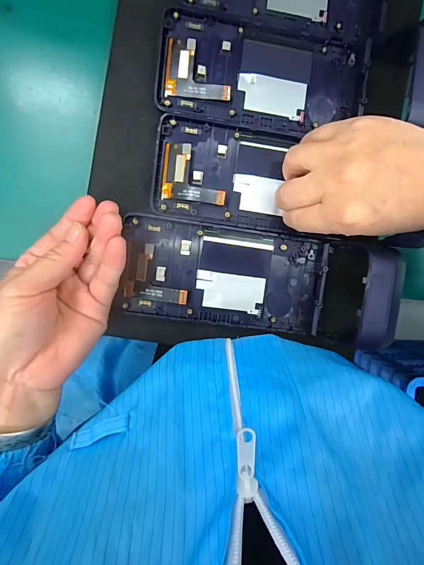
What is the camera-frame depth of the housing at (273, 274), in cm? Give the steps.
Opposite edges: (122, 274), (398, 309)
Actual size across the line of sight ≈ 21.7 cm
Apparent size = √((398 - 122)² + (309 - 274)²) = 278 px
Focal length ≈ 340 px
Depth = focal length · actual size / apparent size = 340 · 21.7 / 278 = 26.5 cm
